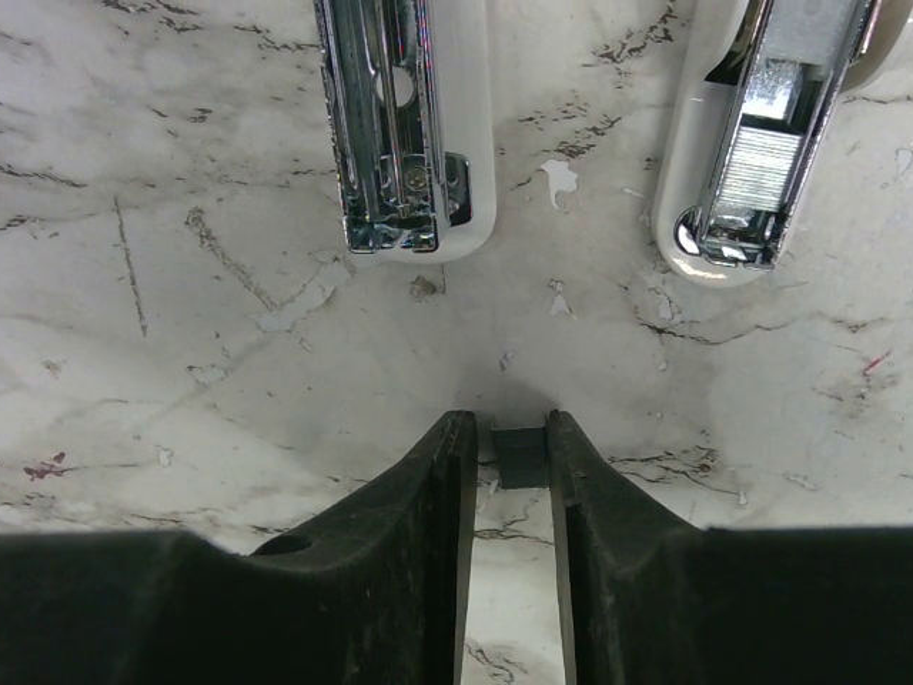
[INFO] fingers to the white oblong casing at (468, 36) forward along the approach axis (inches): 1.3
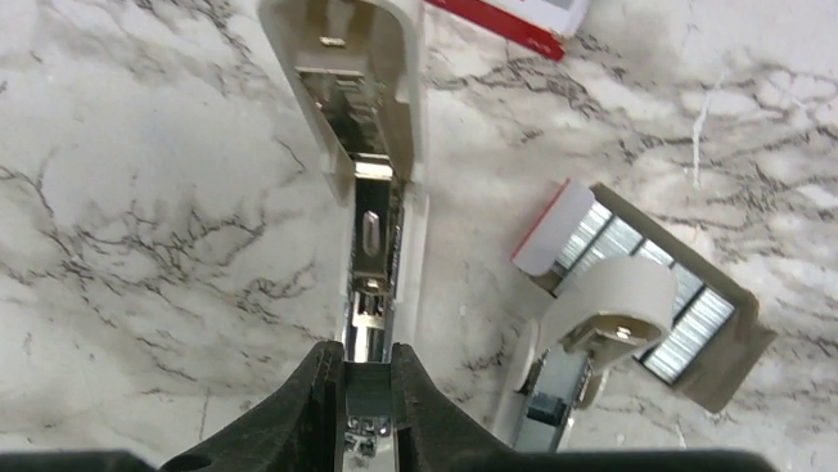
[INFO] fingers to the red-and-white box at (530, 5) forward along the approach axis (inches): 4.0
